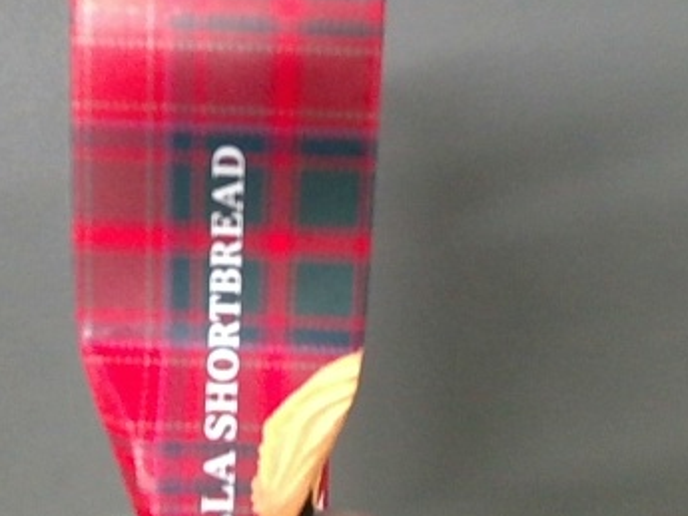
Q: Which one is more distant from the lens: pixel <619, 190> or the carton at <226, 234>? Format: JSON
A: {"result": "pixel <619, 190>"}
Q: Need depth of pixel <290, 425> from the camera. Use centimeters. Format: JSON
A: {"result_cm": 10.4}
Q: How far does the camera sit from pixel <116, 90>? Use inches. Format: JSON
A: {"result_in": 3.6}
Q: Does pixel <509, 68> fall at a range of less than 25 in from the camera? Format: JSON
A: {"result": true}
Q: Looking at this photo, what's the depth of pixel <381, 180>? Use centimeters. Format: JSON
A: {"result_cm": 36.7}
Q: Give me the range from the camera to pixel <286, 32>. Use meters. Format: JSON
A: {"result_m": 0.093}
